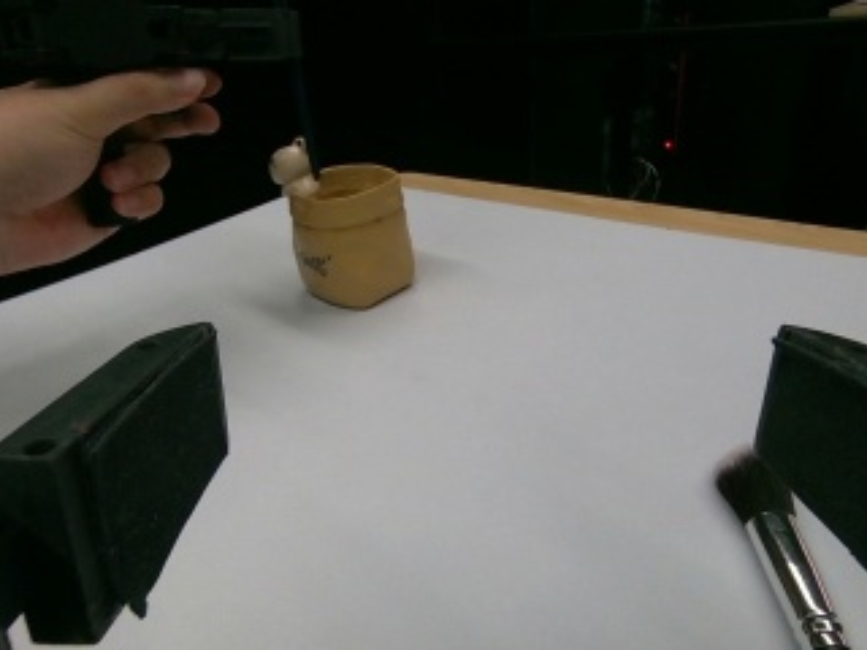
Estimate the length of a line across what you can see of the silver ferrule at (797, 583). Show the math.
Real span ≈ 1.2 cm
Endpoints: (777, 592), (817, 575)
Span in pixels = √((817 - 777)² + (592 - 575)²) = 43 px
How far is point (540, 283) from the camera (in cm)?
38.9
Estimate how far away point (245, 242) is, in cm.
53.9
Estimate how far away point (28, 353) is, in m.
0.394
